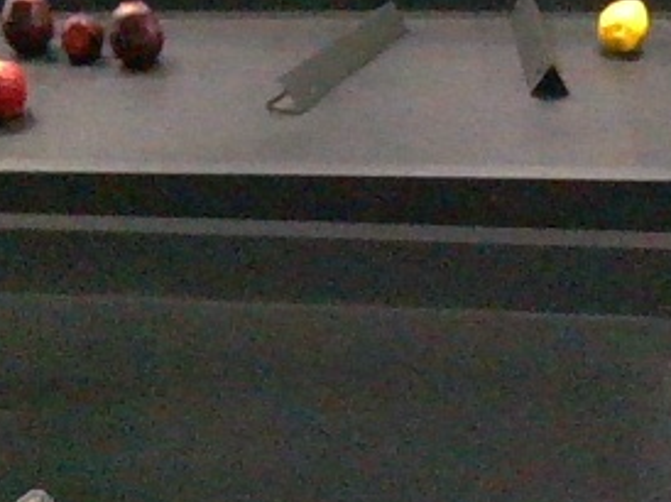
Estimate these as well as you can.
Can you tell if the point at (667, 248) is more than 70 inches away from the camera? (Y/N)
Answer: N
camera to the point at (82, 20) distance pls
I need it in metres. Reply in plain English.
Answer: From the viewpoint of this photo, the point at (82, 20) is 1.433 metres away.
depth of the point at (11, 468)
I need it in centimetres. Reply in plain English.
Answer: The point at (11, 468) appears at a camera distance of 70.1 centimetres.
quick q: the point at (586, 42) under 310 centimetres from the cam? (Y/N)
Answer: Y
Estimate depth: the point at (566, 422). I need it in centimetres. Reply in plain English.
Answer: Seen from the camera, the point at (566, 422) lies at a depth of 72.5 centimetres.
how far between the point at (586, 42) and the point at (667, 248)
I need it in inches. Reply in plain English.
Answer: Measured in 3D, the distance from the point at (586, 42) to the point at (667, 248) is 27.3 inches.
